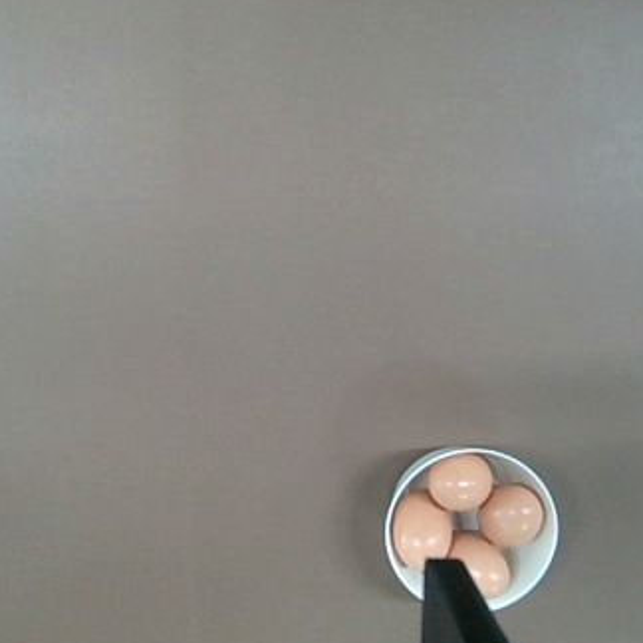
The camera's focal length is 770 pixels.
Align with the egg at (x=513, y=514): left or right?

right

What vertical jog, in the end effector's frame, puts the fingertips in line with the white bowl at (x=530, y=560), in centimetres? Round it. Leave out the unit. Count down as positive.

16

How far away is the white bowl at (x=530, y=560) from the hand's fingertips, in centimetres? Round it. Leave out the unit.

43

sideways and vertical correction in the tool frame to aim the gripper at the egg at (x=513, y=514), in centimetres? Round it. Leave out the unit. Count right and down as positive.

19, 13

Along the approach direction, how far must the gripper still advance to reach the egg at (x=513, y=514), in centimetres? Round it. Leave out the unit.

34

